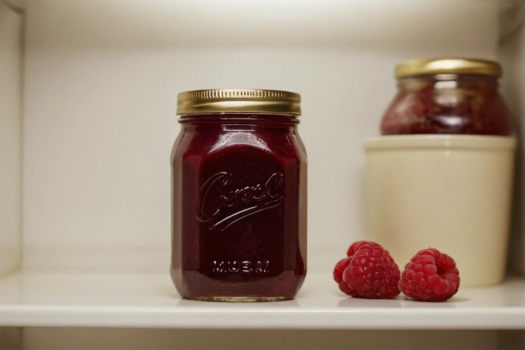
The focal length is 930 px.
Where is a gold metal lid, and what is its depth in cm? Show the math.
Position in the image: (239, 101)
Endpoints: (176, 101), (299, 102)
Size in the image = sqrt((299 - 176)^2 + (102 - 101)^2) = 123 px
Actual size ≈ 6.5 cm
Depth = focal length * actual size / size in the image = 930 * 6.5 / 123 = 49.1 cm
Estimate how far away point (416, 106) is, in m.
0.570
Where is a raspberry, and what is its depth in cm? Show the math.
Position in the image: (430, 276)
Endpoints: (399, 281), (459, 271)
Size in the image = sqrt((459 - 399)^2 + (281 - 271)^2) = 61 px
Actual size ≈ 3.2 cm
Depth = focal length * actual size / size in the image = 930 * 3.2 / 61 = 48.8 cm
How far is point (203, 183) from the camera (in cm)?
49.2
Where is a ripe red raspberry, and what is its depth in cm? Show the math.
Position in the image: (369, 272)
Endpoints: (347, 257), (399, 292)
Size in the image = sqrt((399 - 347)^2 + (292 - 257)^2) = 63 px
Actual size ≈ 3.4 cm
Depth = focal length * actual size / size in the image = 930 * 3.4 / 63 = 50.2 cm
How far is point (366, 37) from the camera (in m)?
0.635
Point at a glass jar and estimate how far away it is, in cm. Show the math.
Position in the image: (238, 196)
Endpoints: (238, 300), (239, 91)
Size in the image = sqrt((239 - 238)^2 + (300 - 91)^2) = 209 px
Actual size ≈ 11.1 cm
Depth = focal length * actual size / size in the image = 930 * 11.1 / 209 = 49.4 cm
